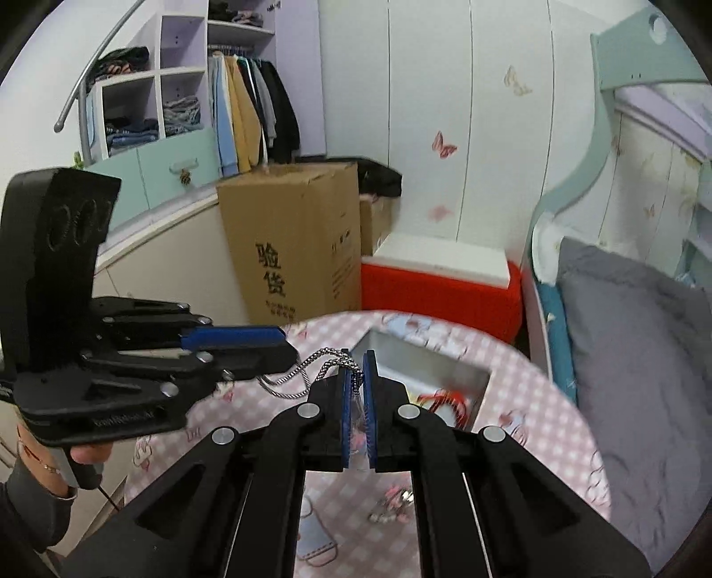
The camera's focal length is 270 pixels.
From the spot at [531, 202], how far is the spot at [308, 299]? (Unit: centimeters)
Somewhere around 113.1 cm.
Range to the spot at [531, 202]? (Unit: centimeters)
The spot at [531, 202] sits about 109.4 cm away.
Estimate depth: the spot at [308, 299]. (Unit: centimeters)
About 99.2 cm.
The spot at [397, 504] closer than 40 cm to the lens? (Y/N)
Y
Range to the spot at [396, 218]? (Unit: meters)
The depth is 1.443 m.
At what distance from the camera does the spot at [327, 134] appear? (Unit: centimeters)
130.6 cm or so.
